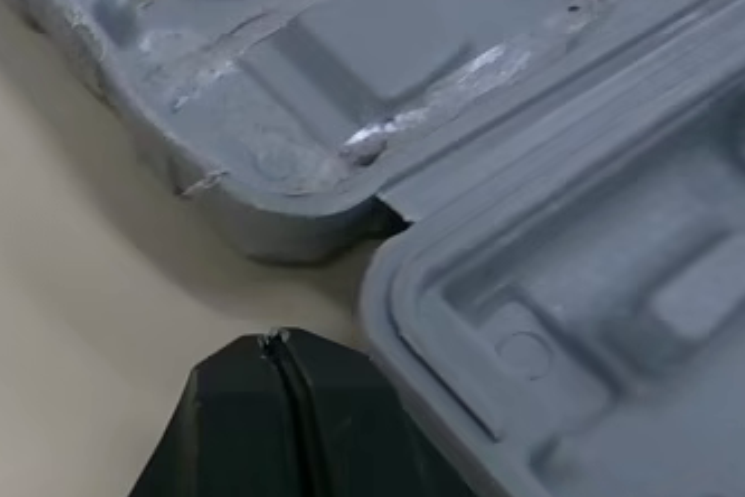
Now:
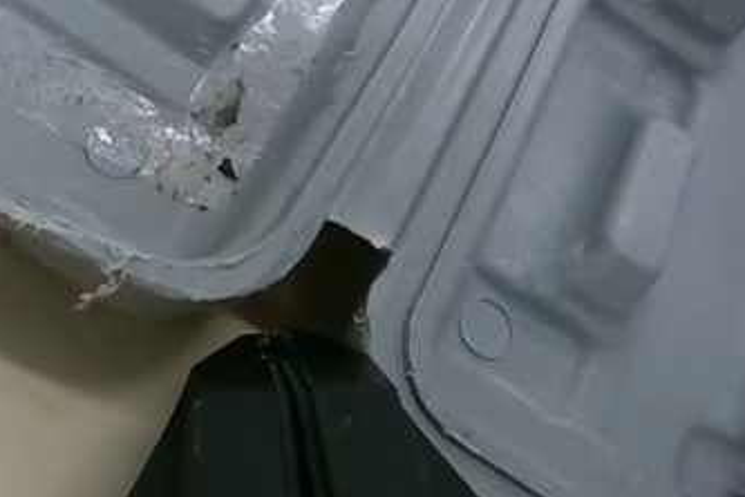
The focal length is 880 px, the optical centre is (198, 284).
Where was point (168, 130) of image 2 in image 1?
moved
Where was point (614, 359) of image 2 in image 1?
moved
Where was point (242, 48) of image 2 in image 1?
moved
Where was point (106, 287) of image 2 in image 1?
moved
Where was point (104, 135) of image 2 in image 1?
moved
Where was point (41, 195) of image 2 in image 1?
moved
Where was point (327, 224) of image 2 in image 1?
moved
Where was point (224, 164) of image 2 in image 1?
moved
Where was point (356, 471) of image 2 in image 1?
on the gripper
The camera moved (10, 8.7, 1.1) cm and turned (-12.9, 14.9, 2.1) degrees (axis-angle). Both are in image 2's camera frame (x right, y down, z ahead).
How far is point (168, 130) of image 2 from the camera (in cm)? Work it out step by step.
Match in image 1: it moved, so can't triangulate
Depth by eye ~ 10.1 cm
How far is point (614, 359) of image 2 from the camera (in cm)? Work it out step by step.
Match in image 1: it moved, so can't triangulate
Depth by eye ~ 10.4 cm
